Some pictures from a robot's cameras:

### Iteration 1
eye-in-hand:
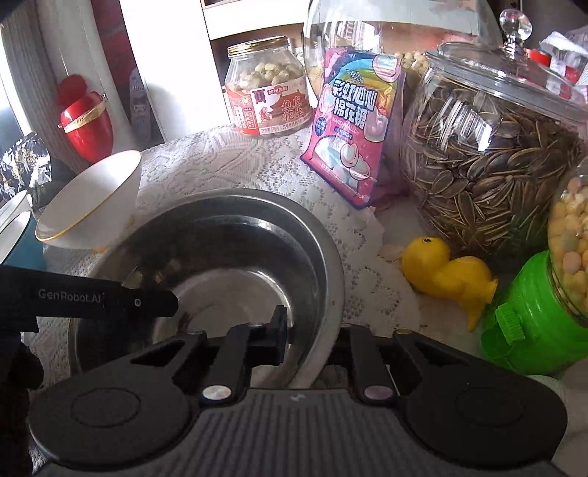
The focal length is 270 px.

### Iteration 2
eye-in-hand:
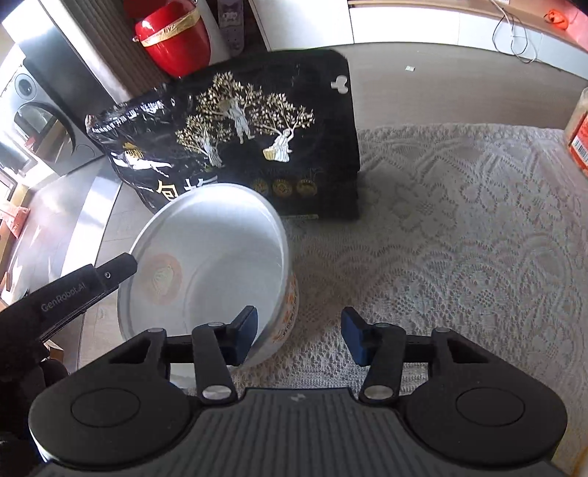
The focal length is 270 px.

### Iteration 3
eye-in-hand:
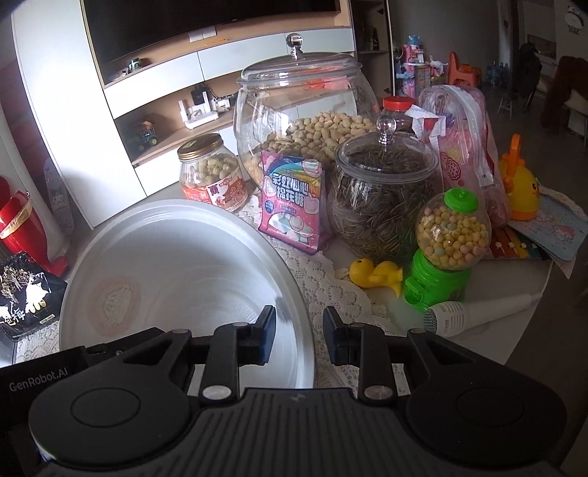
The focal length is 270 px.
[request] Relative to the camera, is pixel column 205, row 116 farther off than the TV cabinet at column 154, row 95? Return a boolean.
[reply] True
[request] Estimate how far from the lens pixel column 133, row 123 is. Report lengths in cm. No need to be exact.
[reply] 141 centimetres.
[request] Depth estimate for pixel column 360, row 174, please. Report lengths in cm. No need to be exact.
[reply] 30 centimetres.
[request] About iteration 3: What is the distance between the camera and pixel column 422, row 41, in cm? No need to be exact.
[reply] 209 centimetres.
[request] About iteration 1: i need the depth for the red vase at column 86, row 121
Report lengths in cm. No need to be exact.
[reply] 94 centimetres.
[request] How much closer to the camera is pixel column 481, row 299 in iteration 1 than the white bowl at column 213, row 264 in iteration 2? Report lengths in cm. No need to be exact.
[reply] 12 centimetres.
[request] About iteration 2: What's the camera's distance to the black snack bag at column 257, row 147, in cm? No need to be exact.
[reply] 19 centimetres.
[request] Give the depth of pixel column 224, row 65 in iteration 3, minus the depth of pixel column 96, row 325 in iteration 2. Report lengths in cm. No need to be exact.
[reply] 60 centimetres.
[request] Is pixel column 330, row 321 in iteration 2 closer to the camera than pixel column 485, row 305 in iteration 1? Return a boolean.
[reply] False
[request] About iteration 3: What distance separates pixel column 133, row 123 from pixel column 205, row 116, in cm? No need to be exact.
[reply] 50 centimetres.
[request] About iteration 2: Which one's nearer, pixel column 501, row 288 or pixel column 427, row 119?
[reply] Pixel column 501, row 288.
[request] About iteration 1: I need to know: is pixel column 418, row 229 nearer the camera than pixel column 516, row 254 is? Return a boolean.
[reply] False
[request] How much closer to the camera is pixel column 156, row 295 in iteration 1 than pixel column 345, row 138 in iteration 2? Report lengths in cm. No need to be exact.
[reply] 3 centimetres.
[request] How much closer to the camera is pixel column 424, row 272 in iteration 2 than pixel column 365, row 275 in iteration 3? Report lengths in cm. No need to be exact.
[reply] 12 centimetres.
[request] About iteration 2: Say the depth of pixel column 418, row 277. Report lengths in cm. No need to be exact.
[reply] 22 centimetres.
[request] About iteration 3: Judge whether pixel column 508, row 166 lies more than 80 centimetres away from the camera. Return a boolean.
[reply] False
